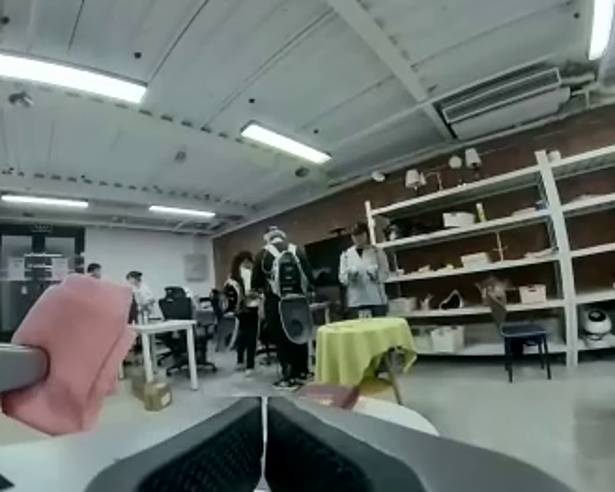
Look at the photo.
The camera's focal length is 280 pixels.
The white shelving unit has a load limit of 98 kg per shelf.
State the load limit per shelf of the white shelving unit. 98 kg per shelf
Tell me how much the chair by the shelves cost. I can't tell what the chair cost from a photo.
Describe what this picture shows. It shows a workshop-like room where several people stand near tables and office chairs, with tall white shelves along a brown wall on the right and a table draped in yellow-green cloth near the middle.
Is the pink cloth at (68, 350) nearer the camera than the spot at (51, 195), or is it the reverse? The pink cloth at (68, 350), I think.
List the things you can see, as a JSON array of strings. ["people", "backpack", "white shelves", "yellow-green cloth", "pink cloth", "white table", "office chair", "chair with a dark seat", "cardboard box", "ceiling lights", "wall-mounted air conditioner", "lamps"]
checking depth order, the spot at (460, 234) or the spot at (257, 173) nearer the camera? The spot at (460, 234) sits closer.
